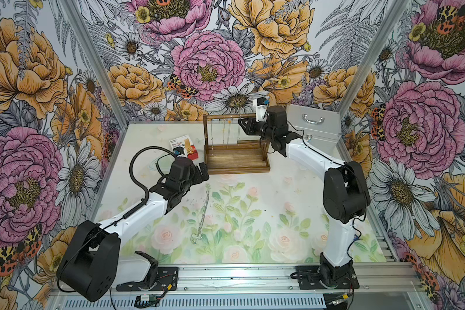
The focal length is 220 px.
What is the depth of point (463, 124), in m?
0.614
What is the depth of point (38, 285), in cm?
69.6
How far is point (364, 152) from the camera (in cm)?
104.7
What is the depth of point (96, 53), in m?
0.955
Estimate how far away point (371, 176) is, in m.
0.996
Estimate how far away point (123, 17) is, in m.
0.856
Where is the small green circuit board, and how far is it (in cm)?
(141, 300), 73.1 cm
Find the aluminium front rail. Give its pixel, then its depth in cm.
(237, 287), 75.2 cm
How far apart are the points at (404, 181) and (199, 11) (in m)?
0.991
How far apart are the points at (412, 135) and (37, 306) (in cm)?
134.9
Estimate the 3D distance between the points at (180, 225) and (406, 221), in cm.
84.0
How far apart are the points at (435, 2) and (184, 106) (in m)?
1.038
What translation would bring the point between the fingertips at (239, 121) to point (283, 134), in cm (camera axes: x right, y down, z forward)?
12.7, 5.9, -19.4
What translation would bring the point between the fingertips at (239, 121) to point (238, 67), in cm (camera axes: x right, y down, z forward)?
0.3, -26.0, 9.7
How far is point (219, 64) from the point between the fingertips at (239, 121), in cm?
29.4
